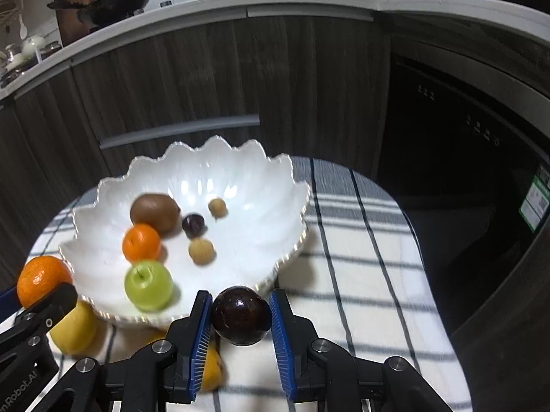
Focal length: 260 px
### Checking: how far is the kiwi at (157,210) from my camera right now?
29.4 cm.

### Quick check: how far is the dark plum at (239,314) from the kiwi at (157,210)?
22.0 cm.

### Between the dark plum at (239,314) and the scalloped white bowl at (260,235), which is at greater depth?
The scalloped white bowl.

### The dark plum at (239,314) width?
2.7 cm.

